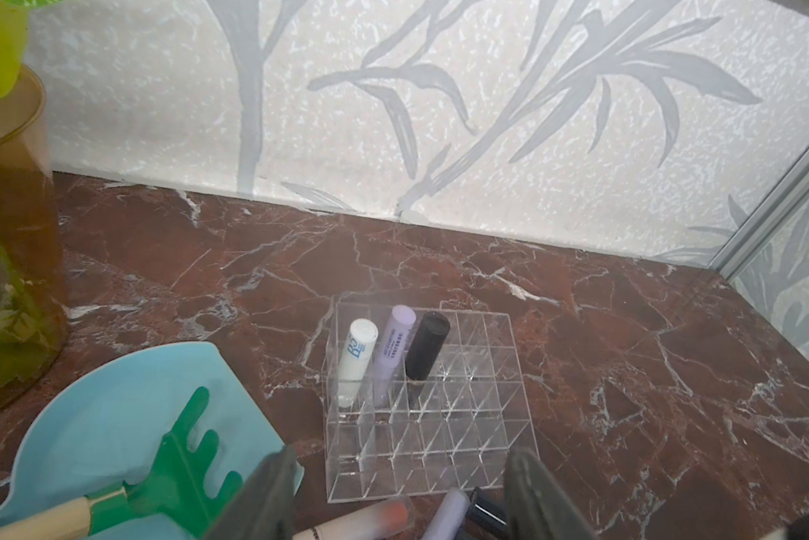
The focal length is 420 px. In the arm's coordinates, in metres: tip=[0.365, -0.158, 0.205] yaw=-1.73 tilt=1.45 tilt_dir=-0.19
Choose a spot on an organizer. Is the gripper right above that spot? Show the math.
Organizer: at (427, 443)
Going straight down, the gripper lands: below the image
Offset right in the image ≈ 0.079 m
Offset up in the image ≈ 0.126 m
Image right, in the arm's axes = (cos(yaw), sin(yaw)) = (cos(-1.73), sin(-1.73)) = (-0.159, -0.987)
Image up, in the arm's axes = (-sin(yaw), cos(yaw)) = (0.987, -0.159)
Move = offset right * image right + offset up * image up = 0.079 * (-0.159, -0.987) + 0.126 * (0.987, -0.159) = (0.112, -0.098) m
New position = tip + move = (0.365, -0.158) + (0.112, -0.098) = (0.477, -0.256) m
Length of the move = sqrt(0.112^2 + (-0.098)^2) = 0.149 m
Lined up (within 0.02 m)? 0.149 >= 0.02, so no
